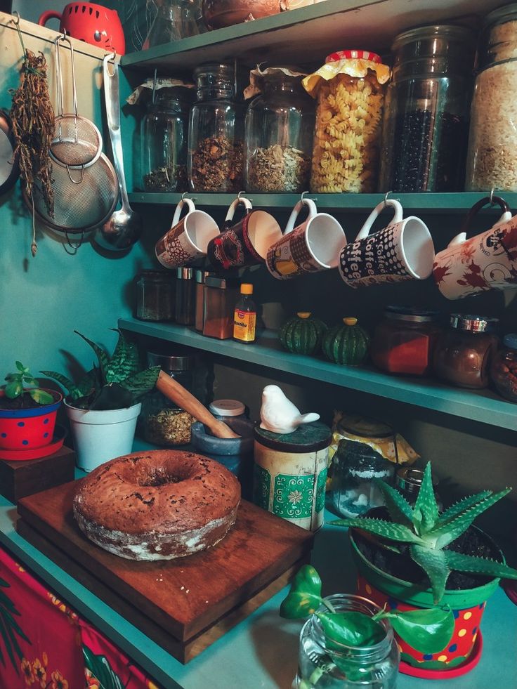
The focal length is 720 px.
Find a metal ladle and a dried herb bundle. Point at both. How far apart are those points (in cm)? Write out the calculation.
Metal ladle: pixel (123, 217), depth ≈ 114.1 cm
Dried herb bundle: pixel (34, 126), depth ≈ 98.5 cm
Offset across the image ≈ 13.5 cm
Depth offset = 114.1 − 98.5 = 15.6 cm
Total distance = √(offset across the image² + depth offset²) = √(13.5² + 15.6²) = 20.6 cm
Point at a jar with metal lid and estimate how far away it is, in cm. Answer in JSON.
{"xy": [428, 111], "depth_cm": 81.6}
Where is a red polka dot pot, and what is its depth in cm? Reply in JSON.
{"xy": [424, 600], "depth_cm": 71.6}
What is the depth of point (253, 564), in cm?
79.8
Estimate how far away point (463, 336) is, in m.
0.85
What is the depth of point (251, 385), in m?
1.19
